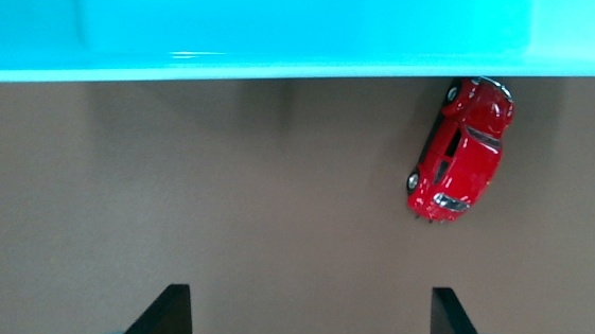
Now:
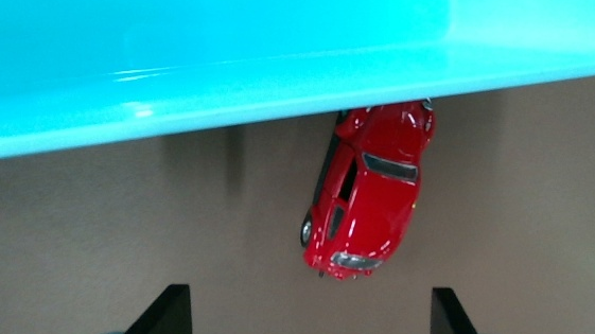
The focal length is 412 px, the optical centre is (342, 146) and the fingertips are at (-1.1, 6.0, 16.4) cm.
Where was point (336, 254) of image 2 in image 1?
[438, 194]
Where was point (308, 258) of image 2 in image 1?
[412, 200]
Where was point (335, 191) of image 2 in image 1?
[442, 150]
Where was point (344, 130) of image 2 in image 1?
[448, 111]
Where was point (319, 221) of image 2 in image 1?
[425, 172]
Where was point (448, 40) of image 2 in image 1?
[526, 54]
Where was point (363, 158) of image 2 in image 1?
[465, 128]
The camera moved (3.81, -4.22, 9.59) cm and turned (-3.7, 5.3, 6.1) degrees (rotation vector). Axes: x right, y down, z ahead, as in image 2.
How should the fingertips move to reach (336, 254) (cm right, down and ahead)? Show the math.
In image 1: (438, 194)
Lens distortion: small
With the camera's turn undone = (438, 194) rotated by (3.7, -5.3, -6.1) degrees = (401, 158)
Parallax in y = 158 − 254 = -96 px
Pixels from centre = 158 − 146 = 12 px
Depth = (focal length × move down − pixels from centre × move ahead) ÷ parallax = (412 × (-4.22) − 12 × 9.59) ÷ (-96) = (-1738.64 − 115.08) ÷ (-96) = -1853.72 ÷ (-96) = 19.3 cm
Right of the camera = (x − centre x) × depth ÷ focal length = (336 − 342) × 19.3 ÷ 412 = -0.3 cm
Down from the camera = (y − centre y) × depth ÷ focal length = (254 − 146) × 19.3 ÷ 412 = 5.1 cm
Offset = (right, down, depth) − fingertips = (-0.3, 5.1, 19.3) − (-1.1, 6.0, 16.4) = (0.8, -0.9, 2.9) cm
Is that point where the fingertips would close? no
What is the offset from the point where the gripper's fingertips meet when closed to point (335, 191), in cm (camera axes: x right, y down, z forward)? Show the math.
In image 1: (442, 150)
Lens distortion: small
With the camera's turn undone = (442, 150) rotated by (3.7, -5.3, -6.1) degrees = (401, 115)
Parallax in y = 115 − 191 = -76 px
Pixels from centre = 115 − 146 = -31 px
Depth = (focal length × move down − pixels from centre × move ahead) ÷ parallax = (412 × (-4.22) − (-31) × 9.59) ÷ (-76) = (-1738.64 − (-297.29)) ÷ (-76) = -1441.35 ÷ (-76) = 19.0 cm
Right of the camera = (x − centre x) × depth ÷ focal length = (335 − 342) × 19.0 ÷ 412 = -0.3 cm
Down from the camera = (y − centre y) × depth ÷ focal length = (191 − 146) × 19.0 ÷ 412 = 2.1 cm
Offset = (right, down, depth) − fingertips = (-0.3, 2.1, 19.0) − (-1.1, 6.0, 16.4) = (0.8, -3.9, 2.6) cm
Is that point where the fingertips would close? no
